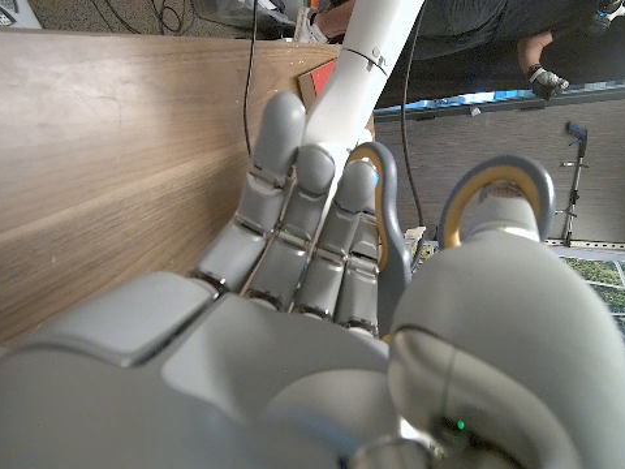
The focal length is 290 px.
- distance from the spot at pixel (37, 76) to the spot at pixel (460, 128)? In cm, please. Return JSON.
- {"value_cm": 198.6}
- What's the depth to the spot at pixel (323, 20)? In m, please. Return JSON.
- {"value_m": 1.460}
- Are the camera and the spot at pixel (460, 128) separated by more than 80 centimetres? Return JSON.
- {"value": true}
